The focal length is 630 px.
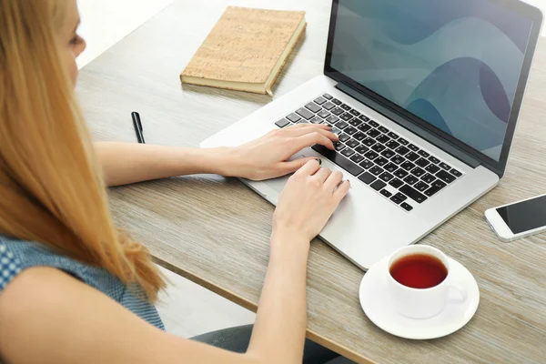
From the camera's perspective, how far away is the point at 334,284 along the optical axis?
901mm

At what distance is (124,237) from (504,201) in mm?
602

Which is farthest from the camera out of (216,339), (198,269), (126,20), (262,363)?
(126,20)

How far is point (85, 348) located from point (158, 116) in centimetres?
65

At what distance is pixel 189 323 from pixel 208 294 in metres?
0.11

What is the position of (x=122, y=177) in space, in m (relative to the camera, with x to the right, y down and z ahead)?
(-0.26, -0.01, 1.07)

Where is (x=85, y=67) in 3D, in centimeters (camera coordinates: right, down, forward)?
(-41, -25, 137)

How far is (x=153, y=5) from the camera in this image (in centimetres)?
318

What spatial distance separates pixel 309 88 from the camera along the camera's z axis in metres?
1.24

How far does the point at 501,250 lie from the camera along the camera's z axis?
934mm

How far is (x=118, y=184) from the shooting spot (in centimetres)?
108

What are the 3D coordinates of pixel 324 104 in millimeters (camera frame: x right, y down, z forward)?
(99, -149, 1202)

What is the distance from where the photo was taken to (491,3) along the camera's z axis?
92cm

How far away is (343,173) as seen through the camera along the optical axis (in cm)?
106

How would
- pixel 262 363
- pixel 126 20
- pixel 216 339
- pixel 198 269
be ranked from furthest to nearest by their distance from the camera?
pixel 126 20
pixel 216 339
pixel 198 269
pixel 262 363

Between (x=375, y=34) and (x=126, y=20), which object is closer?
(x=375, y=34)

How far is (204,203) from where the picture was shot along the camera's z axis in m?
1.04

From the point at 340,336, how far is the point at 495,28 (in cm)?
50

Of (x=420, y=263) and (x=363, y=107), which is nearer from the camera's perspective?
(x=420, y=263)

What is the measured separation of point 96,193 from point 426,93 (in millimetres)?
595

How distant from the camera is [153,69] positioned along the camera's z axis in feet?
4.39

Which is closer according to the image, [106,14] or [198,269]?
[198,269]

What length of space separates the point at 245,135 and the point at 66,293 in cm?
55
